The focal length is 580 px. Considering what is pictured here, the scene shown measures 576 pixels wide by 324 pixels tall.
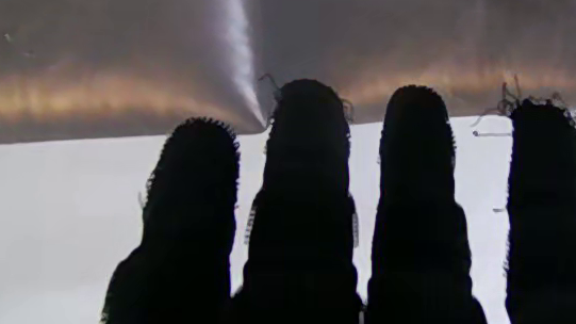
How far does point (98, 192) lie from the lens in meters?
0.446

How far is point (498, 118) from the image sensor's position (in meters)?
0.508

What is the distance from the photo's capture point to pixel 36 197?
43.9 cm

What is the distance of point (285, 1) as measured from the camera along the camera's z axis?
18.10 inches

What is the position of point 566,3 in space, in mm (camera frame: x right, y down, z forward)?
(266, -149, 509)

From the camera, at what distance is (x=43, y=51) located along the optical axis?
433 millimetres

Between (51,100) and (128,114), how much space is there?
5.1 cm

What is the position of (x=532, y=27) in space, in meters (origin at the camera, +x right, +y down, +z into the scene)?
(0.228, -0.124, 0.504)

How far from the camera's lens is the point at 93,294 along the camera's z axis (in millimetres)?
449

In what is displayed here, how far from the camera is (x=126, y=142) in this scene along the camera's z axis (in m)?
0.447

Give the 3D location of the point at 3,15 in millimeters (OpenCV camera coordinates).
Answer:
(-192, -103, 425)

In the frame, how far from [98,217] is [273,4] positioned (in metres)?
0.201

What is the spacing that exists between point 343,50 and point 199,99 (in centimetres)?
12.0

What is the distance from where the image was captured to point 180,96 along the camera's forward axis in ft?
1.486

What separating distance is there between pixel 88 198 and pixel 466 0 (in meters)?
0.341

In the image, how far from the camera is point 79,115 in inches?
17.33
